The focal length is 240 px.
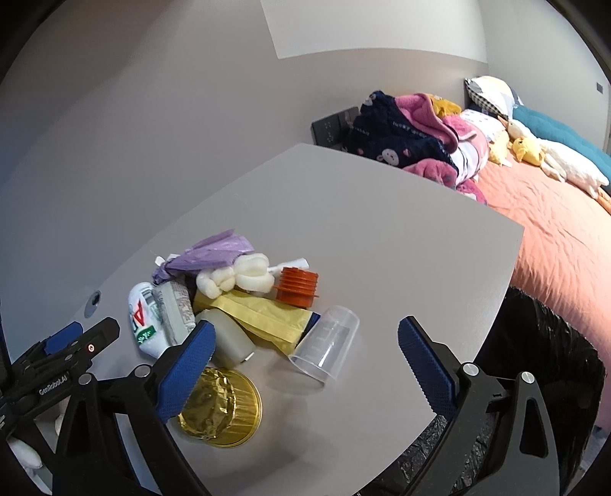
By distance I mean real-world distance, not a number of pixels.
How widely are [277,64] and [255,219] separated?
34.8 centimetres

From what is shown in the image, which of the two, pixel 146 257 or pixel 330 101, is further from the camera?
pixel 330 101

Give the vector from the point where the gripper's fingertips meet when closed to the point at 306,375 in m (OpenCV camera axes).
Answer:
(-0.002, 0.067, 0.057)

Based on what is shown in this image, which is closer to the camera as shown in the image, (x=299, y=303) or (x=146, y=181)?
(x=299, y=303)

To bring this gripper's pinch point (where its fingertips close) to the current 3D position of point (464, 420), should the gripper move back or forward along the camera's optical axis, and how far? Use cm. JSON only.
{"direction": "back", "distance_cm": 8.8}

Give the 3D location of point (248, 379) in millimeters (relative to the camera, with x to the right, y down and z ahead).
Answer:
(-53, 112, 190)

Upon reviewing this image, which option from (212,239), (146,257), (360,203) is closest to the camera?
(212,239)

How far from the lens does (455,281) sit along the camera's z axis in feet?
0.685

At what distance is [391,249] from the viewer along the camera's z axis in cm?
25.5

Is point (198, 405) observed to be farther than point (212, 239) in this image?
No

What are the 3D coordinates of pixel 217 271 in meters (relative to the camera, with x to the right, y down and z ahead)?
(-0.085, 0.014, 0.211)

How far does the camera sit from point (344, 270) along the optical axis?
25.2 cm

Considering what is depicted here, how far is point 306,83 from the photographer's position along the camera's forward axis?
432 mm

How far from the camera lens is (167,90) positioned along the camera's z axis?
0.886ft

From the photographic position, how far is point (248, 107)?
15.38 inches

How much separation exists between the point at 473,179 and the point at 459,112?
0.262 m

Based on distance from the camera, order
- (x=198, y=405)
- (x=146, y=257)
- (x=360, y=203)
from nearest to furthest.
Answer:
(x=198, y=405) → (x=360, y=203) → (x=146, y=257)

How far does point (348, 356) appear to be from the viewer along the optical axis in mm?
190

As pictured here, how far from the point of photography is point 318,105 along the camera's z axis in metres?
0.489

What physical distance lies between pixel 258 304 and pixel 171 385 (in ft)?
0.485

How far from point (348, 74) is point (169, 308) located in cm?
65.6

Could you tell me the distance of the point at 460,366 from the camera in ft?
0.214

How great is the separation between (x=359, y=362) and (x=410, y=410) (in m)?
0.063

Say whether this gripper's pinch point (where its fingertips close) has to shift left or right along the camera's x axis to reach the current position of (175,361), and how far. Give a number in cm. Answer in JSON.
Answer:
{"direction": "left", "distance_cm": 5.2}

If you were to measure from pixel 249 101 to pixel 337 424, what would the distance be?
20.52 inches

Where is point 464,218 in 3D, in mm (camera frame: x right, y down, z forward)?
(210, -52, 259)

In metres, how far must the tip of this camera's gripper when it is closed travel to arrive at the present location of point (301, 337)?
0.080
